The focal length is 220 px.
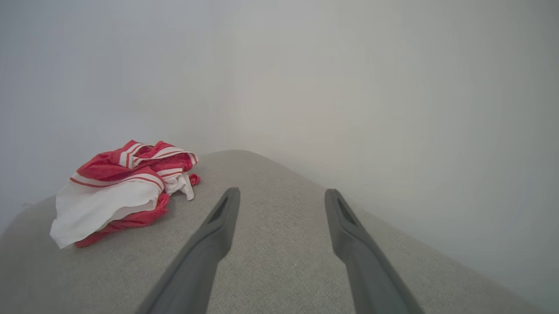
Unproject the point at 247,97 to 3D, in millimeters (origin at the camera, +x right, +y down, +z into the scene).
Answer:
(-106, -252, 711)

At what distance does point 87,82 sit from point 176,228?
2.288 ft

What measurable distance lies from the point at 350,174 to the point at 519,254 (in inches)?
12.94

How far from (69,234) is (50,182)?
0.65 m

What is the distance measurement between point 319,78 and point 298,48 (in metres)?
0.10

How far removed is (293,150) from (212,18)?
48.3 centimetres

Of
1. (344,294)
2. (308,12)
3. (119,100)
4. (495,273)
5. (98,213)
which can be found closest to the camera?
(344,294)

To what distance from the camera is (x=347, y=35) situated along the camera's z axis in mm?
464

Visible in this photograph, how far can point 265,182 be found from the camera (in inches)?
18.04

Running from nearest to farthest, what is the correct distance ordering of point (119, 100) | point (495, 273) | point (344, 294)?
point (344, 294)
point (495, 273)
point (119, 100)

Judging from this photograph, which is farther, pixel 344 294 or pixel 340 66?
pixel 340 66

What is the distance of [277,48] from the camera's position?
23.29 inches

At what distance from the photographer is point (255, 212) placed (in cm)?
35.0

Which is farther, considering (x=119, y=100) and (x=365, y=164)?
(x=119, y=100)

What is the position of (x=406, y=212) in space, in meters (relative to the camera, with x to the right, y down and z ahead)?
(0.274, 0.084, 0.461)

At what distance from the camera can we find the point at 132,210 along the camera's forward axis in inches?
11.65

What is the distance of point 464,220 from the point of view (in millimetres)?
393

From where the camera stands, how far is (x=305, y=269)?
24.5 centimetres

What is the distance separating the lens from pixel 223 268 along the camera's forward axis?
245 millimetres

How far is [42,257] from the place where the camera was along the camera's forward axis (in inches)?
10.72

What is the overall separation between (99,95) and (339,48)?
767 mm

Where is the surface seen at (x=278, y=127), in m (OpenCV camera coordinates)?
(-0.004, -0.141, 0.650)
